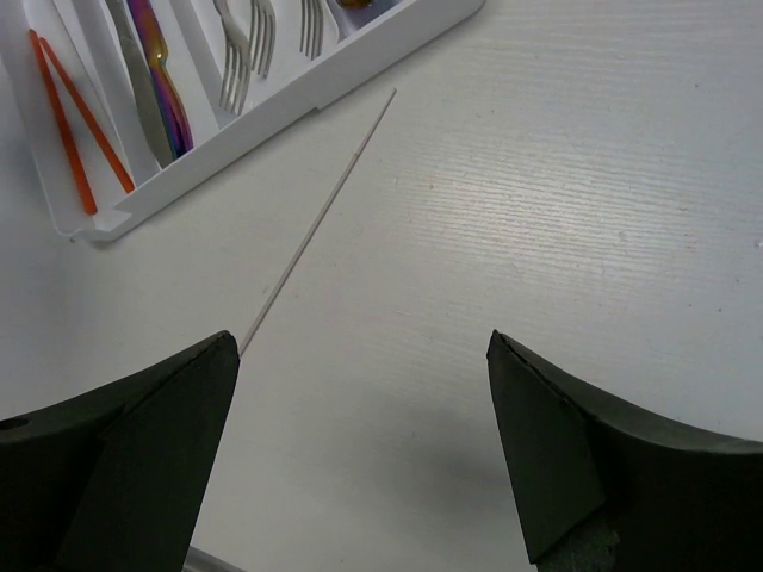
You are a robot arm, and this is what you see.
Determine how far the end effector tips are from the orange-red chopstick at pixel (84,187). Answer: About 0.360 m straight-line.
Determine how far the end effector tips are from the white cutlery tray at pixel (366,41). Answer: About 0.211 m straight-line.
